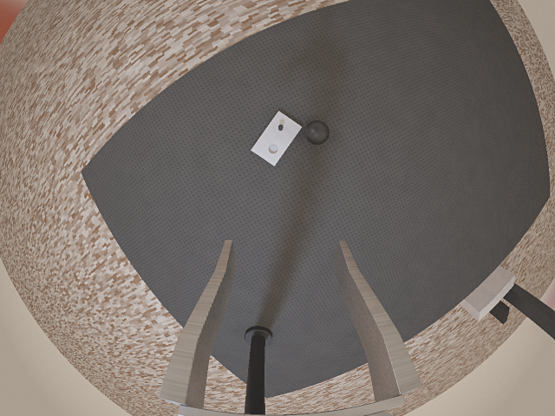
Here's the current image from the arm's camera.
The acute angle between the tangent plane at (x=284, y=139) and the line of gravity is 90°.
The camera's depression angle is 77°.
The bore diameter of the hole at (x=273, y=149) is 2 centimeters.
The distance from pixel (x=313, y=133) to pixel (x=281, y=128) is 7 centimeters.
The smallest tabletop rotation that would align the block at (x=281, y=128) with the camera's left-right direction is 55°.
